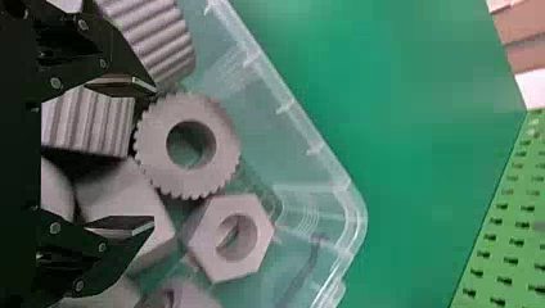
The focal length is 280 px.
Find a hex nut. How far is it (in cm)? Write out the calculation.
Location: (229, 259)
Edge pixels: (197, 260), (264, 212)
Apparent size = √((264 − 197)² + (260 − 212)²) = 82 px
Physical size ≈ 8.6 cm
Depth = focal length × physical size / apparent size = 280 × 8.6 / 82 = 29.4 cm
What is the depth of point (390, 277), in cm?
50.2
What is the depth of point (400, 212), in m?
0.527
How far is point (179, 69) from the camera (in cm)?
24.0
